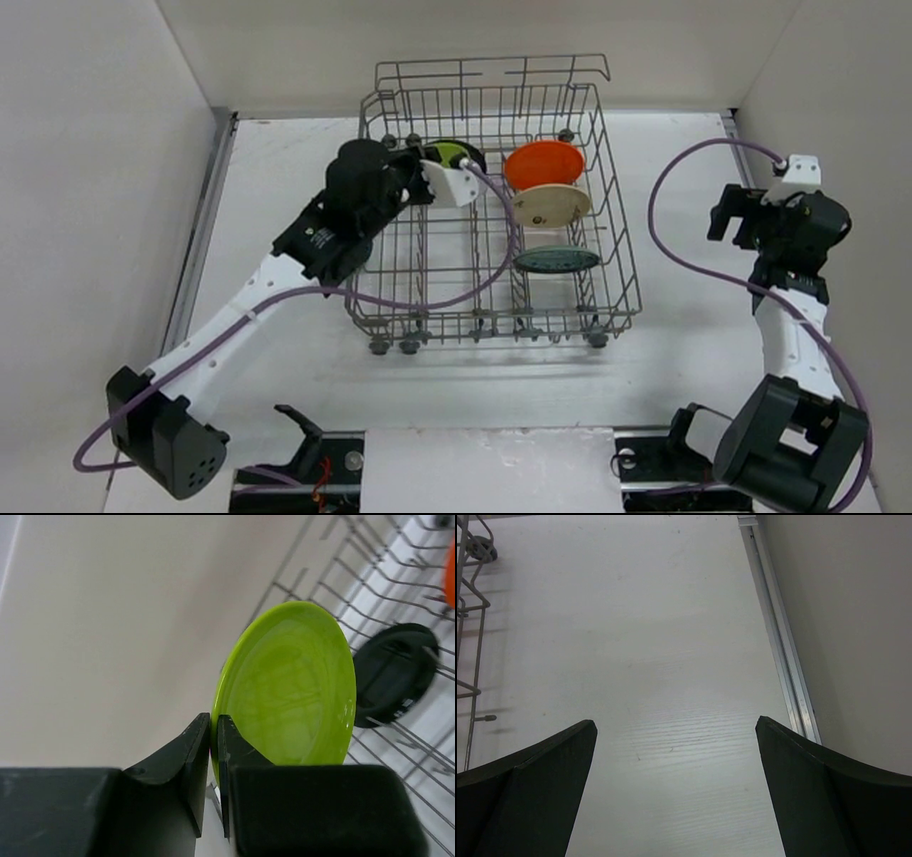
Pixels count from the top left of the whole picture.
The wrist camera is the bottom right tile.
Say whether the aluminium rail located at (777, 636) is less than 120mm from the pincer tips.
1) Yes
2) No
2
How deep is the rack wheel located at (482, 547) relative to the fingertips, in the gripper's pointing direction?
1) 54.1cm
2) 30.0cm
2
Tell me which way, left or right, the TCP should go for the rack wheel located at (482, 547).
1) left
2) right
1
